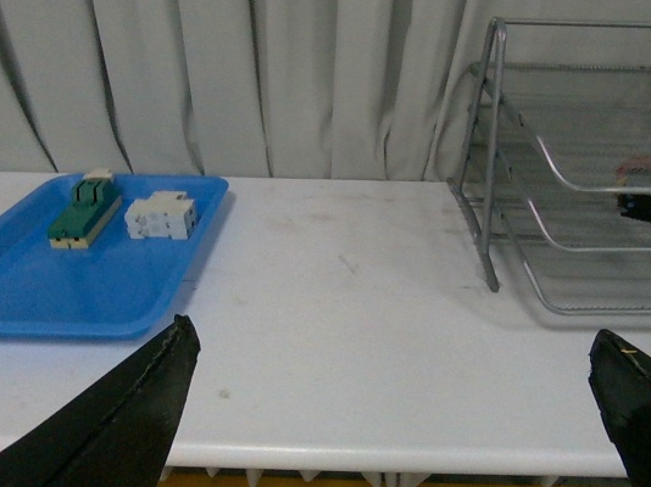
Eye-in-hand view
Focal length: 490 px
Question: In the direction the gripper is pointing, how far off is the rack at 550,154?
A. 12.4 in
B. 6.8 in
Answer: A

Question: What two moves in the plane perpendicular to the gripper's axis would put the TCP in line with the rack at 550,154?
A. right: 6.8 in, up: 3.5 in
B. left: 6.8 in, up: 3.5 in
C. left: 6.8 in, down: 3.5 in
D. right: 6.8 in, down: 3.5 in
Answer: D

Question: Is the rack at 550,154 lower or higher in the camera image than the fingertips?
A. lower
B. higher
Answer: B

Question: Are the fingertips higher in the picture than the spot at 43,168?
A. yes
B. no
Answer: B

